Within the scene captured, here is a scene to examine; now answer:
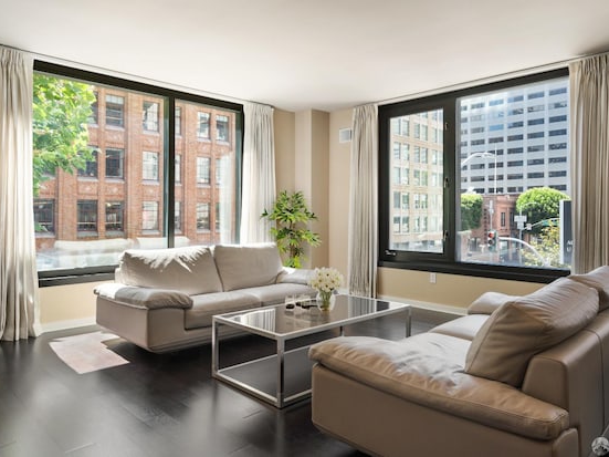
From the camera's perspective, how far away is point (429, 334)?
2803mm

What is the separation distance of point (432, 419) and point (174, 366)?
239cm

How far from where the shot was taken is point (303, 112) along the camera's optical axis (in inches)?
268

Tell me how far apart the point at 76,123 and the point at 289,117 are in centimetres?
294

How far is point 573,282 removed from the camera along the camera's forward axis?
2096 millimetres

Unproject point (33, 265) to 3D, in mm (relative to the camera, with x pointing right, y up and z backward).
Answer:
(-2536, -342, -4421)

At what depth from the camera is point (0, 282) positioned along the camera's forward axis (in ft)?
13.8

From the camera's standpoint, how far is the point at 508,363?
1.70m

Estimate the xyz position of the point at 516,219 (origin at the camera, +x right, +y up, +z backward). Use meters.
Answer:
(2.36, 0.10, -5.16)

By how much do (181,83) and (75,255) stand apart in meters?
2.24

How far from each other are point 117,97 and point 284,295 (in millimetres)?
2900

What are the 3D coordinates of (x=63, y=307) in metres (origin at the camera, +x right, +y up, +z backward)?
(-2.41, -0.79, -4.72)

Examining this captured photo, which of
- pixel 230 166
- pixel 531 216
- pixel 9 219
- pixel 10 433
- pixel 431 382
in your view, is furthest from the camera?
pixel 230 166

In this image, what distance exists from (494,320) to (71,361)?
3.26 m

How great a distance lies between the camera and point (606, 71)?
4259 mm

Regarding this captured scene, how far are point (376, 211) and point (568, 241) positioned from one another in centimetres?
233

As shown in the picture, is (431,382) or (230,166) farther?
(230,166)

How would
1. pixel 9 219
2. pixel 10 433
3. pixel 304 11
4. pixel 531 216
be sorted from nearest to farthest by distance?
pixel 10 433
pixel 304 11
pixel 9 219
pixel 531 216

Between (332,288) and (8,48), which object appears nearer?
(332,288)

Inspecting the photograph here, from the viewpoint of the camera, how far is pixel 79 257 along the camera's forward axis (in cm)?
494

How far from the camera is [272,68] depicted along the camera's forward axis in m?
4.89

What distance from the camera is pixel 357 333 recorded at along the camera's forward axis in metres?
4.47

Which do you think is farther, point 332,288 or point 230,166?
point 230,166
